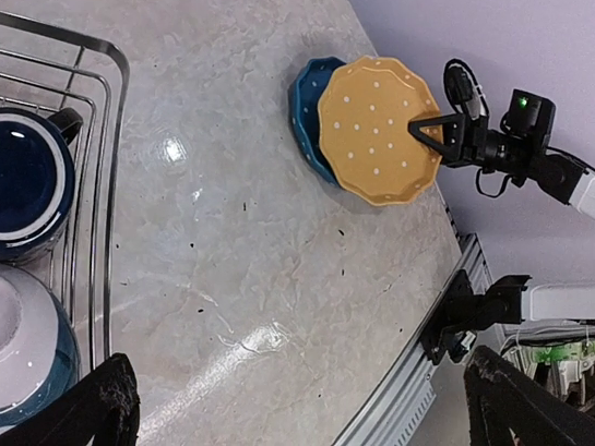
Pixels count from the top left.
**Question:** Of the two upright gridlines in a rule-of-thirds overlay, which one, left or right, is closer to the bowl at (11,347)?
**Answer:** Left

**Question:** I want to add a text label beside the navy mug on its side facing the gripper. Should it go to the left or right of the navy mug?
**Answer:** Right

